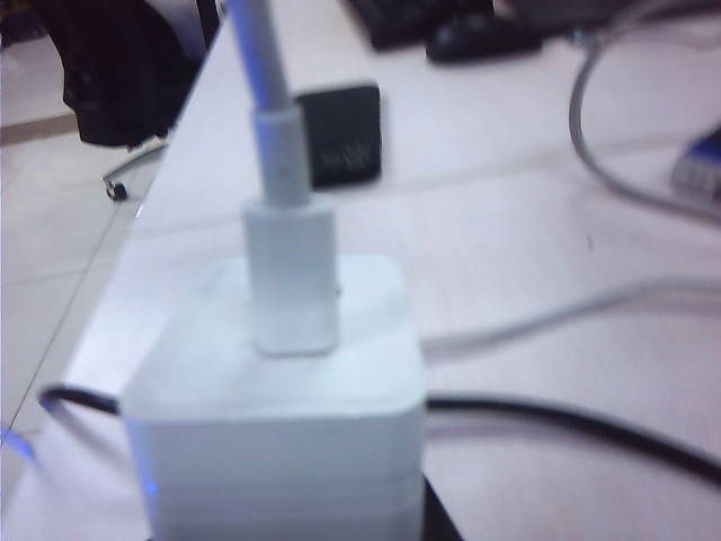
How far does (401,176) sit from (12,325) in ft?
5.252

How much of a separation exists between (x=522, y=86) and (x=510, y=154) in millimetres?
125

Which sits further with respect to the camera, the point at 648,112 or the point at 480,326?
the point at 648,112

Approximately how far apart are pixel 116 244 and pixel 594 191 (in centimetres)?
176.5

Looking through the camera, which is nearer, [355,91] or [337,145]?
[337,145]

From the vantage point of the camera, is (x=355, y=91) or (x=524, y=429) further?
(x=355, y=91)

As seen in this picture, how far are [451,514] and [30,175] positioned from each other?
2708mm

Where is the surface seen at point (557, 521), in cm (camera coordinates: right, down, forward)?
(6.6, 8.7, 17.8)

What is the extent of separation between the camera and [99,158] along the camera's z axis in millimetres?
2353

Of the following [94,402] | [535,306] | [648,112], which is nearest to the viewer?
[94,402]

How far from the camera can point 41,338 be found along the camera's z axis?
4.794ft

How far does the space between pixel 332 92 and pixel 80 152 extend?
2.381 metres

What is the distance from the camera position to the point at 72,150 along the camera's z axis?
8.134 feet

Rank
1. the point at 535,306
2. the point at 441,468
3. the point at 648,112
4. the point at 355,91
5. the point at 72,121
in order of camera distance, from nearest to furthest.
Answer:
the point at 441,468, the point at 535,306, the point at 648,112, the point at 355,91, the point at 72,121

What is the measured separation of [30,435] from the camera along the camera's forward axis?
3.944 ft

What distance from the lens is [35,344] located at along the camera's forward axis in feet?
4.754

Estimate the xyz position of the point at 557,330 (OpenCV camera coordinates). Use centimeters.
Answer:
(9.0, 2.9, 24.2)

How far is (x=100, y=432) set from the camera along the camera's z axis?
0.238m

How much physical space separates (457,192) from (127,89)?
1.447 meters

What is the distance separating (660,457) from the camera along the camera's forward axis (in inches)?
7.36

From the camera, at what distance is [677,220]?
0.948 ft

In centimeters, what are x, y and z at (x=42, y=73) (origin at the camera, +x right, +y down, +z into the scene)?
(-213.1, -127.8, 336.4)

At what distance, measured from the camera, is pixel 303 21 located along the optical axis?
743mm
